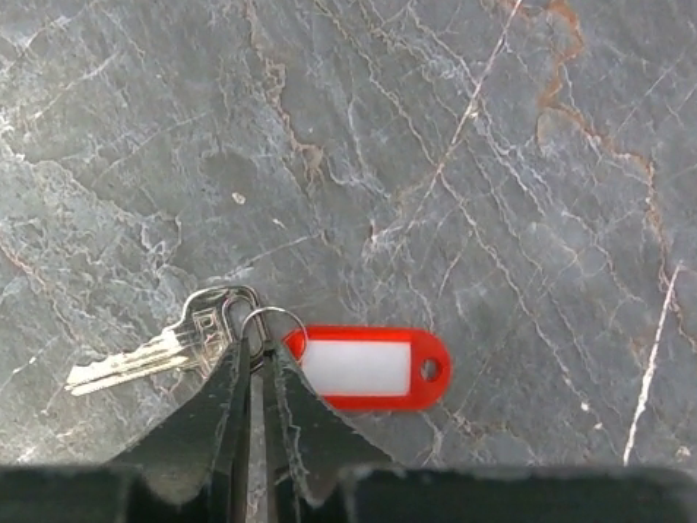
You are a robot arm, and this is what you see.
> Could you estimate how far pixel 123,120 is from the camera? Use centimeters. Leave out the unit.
15.6
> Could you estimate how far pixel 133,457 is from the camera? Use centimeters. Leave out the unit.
7.8
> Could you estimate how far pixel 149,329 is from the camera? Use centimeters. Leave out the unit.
15.7
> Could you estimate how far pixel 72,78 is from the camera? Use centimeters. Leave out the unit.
15.2
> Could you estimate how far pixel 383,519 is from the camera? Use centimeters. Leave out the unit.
3.3
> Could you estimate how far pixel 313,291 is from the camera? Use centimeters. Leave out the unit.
16.8
